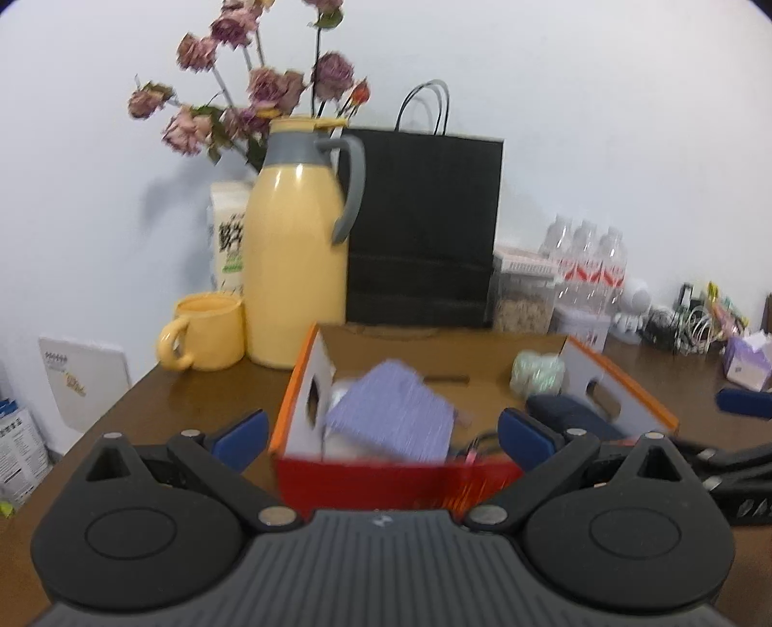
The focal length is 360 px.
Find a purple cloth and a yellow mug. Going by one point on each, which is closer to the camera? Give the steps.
Purple cloth: pixel (390, 412), depth ≈ 29.7 cm
Yellow mug: pixel (207, 325), depth ≈ 40.7 cm
Compare the depths: 29.7 < 40.7
Closer: purple cloth
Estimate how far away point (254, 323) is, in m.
0.441
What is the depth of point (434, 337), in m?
0.425
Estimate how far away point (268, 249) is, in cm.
40.4
